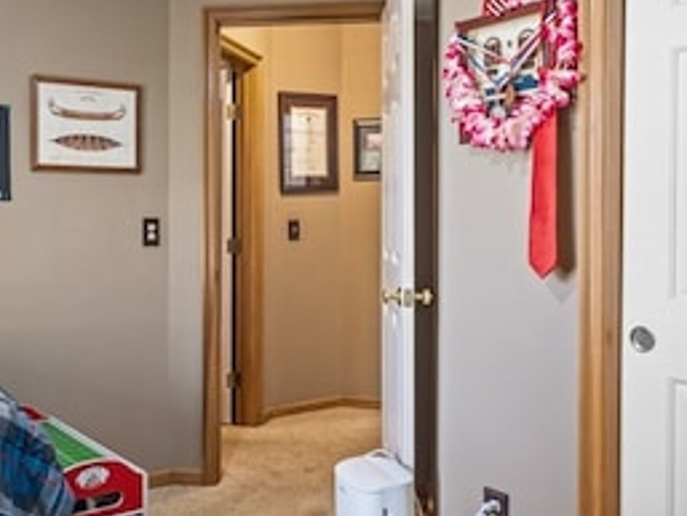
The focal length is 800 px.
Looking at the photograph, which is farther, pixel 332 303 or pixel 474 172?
pixel 332 303

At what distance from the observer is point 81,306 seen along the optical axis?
10.4 ft

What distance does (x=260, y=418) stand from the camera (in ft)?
14.7

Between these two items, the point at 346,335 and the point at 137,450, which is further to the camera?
the point at 346,335

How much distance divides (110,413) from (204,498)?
523mm

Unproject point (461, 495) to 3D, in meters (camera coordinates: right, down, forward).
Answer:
(0.32, 0.68, 2.39)

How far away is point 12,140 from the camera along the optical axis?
296cm

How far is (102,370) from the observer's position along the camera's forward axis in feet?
10.6

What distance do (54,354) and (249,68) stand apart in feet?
6.82

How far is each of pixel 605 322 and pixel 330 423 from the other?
272 centimetres

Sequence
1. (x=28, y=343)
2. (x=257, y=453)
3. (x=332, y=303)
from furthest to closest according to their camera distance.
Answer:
(x=332, y=303), (x=257, y=453), (x=28, y=343)

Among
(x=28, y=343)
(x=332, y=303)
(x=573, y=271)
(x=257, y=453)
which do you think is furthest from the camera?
(x=332, y=303)

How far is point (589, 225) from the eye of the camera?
79.0 inches

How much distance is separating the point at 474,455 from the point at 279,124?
2.71 meters

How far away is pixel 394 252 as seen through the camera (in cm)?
273

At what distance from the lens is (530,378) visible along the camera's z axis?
217 centimetres

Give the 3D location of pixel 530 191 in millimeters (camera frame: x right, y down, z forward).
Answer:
(456, -169, 2109)

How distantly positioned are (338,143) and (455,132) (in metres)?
2.55

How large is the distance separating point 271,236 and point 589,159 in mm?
2769

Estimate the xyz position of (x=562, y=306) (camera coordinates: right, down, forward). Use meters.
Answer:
(0.53, 0.12, 2.09)

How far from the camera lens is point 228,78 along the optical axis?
4.42 metres

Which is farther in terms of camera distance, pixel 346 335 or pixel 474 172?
pixel 346 335

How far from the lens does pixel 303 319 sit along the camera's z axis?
4.74m
